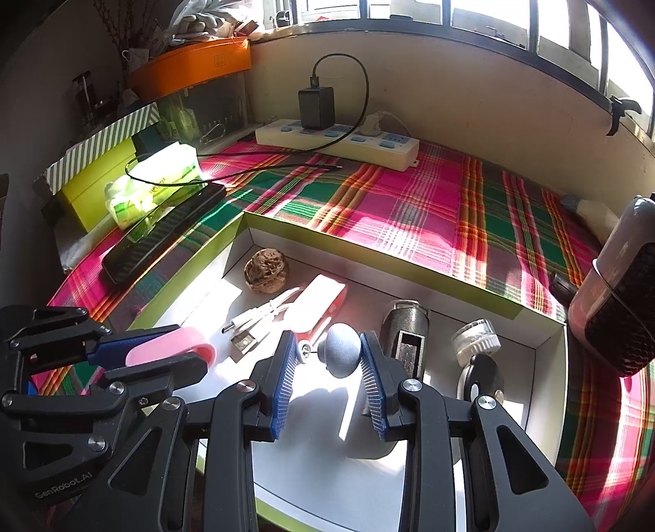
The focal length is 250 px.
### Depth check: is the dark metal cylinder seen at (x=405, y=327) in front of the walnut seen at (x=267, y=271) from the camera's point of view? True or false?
True

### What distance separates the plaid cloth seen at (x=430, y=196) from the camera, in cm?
Roughly 25.1 cm

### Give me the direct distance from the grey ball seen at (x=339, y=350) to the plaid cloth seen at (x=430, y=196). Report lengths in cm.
Roughly 21.6 cm

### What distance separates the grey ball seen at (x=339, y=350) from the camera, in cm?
Roughly 10.5 cm

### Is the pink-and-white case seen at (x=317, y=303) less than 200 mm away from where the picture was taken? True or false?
True

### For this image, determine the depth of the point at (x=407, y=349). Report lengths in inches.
Roughly 4.7 in

